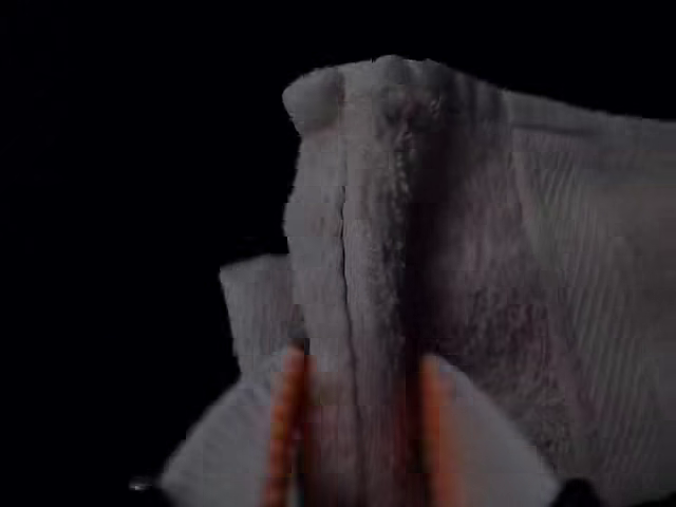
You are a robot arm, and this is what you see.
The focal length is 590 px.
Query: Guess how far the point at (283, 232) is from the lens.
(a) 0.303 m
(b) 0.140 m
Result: b
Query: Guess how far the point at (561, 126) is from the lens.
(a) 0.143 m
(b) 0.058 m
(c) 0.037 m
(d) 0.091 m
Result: a
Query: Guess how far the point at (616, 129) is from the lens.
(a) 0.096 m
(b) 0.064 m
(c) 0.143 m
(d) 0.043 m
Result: c
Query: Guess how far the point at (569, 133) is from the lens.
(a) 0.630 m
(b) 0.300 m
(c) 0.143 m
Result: c
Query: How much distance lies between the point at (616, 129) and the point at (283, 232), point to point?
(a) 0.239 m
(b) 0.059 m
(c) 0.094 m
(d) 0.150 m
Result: c
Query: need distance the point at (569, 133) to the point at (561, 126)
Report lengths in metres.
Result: 0.003 m
